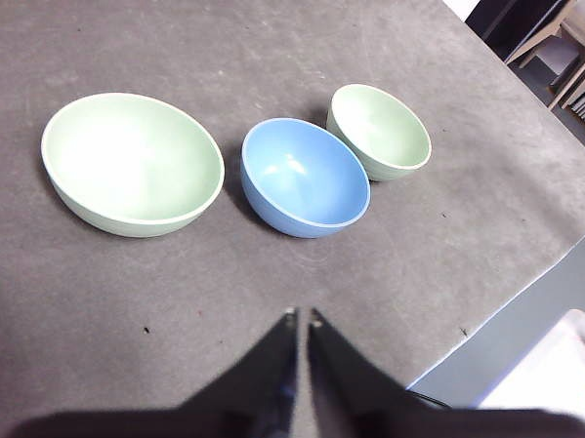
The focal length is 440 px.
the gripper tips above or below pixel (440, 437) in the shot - above
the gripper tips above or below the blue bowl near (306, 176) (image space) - below
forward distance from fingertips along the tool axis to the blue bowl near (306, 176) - 15 inches
